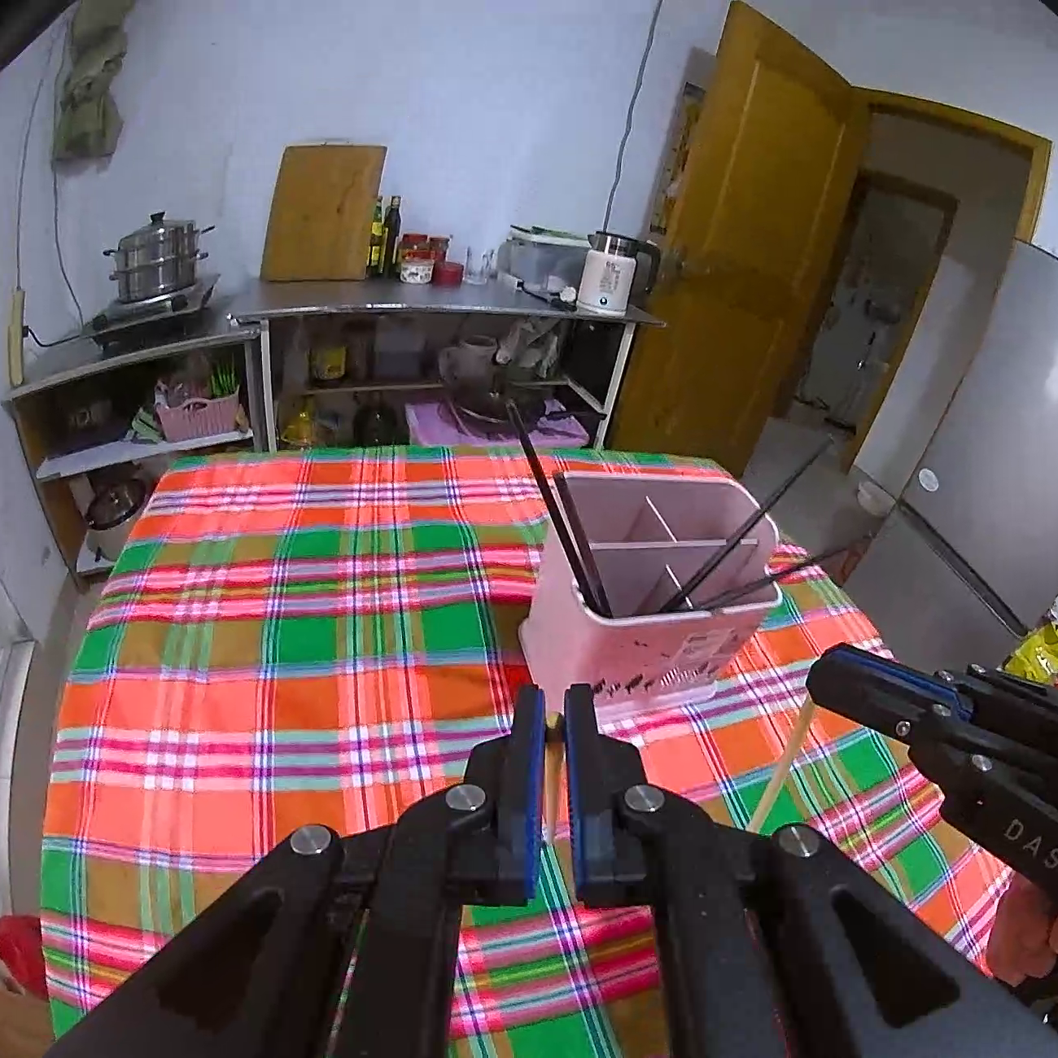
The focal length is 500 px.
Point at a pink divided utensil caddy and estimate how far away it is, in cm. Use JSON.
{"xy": [619, 516], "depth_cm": 33.9}
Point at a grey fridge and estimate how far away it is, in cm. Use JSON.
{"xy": [950, 541], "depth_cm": 91.5}
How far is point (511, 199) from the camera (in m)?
1.299
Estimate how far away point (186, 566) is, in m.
0.346
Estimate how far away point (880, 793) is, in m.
0.322
